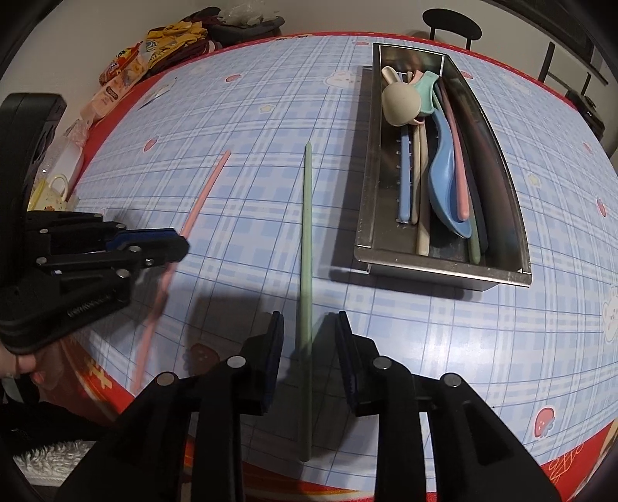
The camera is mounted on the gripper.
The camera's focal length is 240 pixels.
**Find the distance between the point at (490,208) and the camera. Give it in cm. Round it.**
about 12 centimetres

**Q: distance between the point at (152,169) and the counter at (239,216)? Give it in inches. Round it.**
about 6 inches

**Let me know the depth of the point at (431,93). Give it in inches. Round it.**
about 6 inches

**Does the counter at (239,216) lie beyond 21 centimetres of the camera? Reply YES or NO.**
NO

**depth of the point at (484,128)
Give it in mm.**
about 121 millimetres

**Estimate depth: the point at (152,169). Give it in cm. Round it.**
about 22 centimetres

